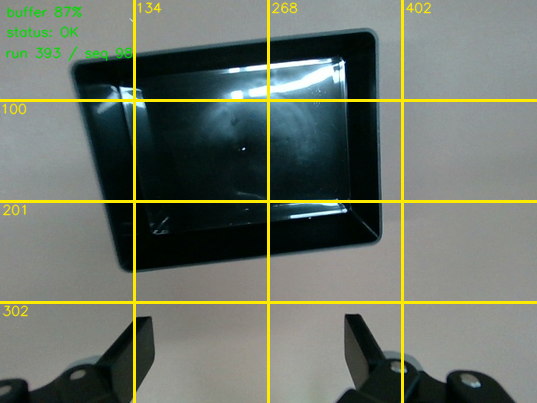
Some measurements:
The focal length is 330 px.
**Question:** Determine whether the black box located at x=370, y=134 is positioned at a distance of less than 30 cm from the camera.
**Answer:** no

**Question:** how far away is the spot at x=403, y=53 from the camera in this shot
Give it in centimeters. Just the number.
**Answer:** 42.8

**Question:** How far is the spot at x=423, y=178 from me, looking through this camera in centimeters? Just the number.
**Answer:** 47.5

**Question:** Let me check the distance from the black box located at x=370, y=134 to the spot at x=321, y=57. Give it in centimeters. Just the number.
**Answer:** 13.0

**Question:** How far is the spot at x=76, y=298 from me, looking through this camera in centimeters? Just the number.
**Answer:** 51.5

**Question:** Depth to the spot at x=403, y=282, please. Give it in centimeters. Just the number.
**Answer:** 52.1

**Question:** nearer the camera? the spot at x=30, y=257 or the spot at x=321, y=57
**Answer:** spot at x=321, y=57

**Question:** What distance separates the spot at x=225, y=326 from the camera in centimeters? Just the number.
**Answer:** 53.4

